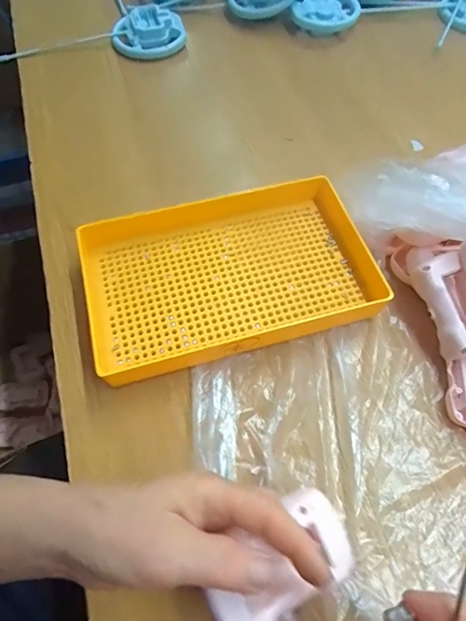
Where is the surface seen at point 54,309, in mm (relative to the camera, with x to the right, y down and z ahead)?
(-162, -1, 368)

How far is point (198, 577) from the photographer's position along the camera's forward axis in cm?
19.1

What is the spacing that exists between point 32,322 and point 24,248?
20.8cm

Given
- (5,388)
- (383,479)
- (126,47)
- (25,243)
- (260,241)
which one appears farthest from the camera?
(5,388)

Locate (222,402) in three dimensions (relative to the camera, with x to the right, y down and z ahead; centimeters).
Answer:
(-0.8, 7.2, 31.9)

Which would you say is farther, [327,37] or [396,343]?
[327,37]

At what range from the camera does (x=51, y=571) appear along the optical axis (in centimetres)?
21.4

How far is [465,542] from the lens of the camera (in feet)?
0.940

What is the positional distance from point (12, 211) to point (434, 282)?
1056mm

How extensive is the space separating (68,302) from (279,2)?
1.768 ft

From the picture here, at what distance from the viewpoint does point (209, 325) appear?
0.351 m

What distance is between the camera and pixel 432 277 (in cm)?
33.3

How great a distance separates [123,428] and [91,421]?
0.026m

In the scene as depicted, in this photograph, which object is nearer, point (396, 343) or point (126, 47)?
point (396, 343)

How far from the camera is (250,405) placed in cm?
32.5

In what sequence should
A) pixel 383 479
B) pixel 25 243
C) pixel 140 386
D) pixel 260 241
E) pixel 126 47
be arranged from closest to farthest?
pixel 383 479
pixel 140 386
pixel 260 241
pixel 126 47
pixel 25 243

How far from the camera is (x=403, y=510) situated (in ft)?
0.965

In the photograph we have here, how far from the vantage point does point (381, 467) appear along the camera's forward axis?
0.309m

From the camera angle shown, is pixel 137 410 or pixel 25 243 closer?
pixel 137 410

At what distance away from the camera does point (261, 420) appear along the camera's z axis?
0.324 meters

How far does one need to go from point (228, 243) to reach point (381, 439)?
21.9 centimetres

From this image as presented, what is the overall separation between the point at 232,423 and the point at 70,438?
0.414ft

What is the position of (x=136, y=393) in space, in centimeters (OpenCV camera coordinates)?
(-7.9, 6.8, 33.6)
